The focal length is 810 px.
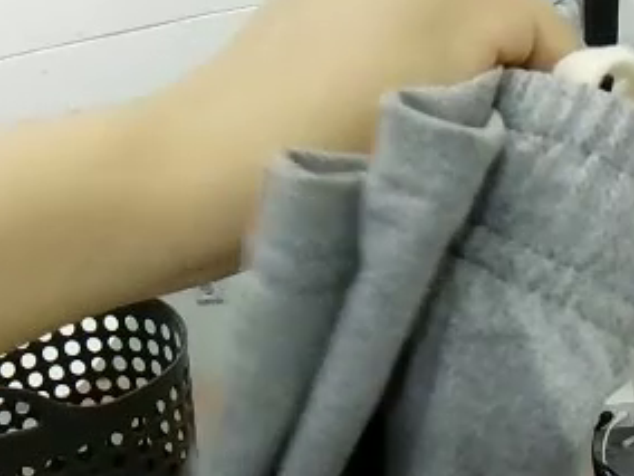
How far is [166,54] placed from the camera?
180.5cm

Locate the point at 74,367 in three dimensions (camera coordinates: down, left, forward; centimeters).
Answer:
(12.2, 22.6, 72.9)

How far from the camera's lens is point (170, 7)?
1.769 metres

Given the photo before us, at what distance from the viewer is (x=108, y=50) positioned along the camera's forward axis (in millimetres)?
1812

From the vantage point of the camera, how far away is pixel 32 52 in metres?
1.829

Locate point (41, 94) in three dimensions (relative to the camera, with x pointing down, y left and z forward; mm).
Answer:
(-351, 664, 1863)

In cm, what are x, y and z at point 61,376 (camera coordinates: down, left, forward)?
(13.1, 23.9, 72.6)

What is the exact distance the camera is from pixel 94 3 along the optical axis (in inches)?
69.99

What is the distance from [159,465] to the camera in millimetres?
591

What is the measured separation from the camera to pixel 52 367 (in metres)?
0.724

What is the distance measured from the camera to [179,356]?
24.23 inches

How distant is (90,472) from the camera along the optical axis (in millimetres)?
541
